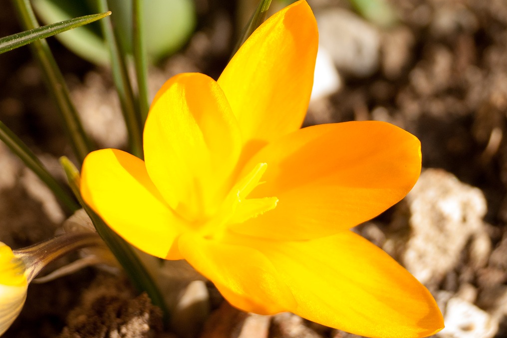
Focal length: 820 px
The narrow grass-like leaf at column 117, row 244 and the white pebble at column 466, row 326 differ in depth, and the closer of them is the narrow grass-like leaf.
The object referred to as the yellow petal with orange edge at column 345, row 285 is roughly 0.031 m long.
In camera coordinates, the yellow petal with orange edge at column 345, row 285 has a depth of 0.111 m.
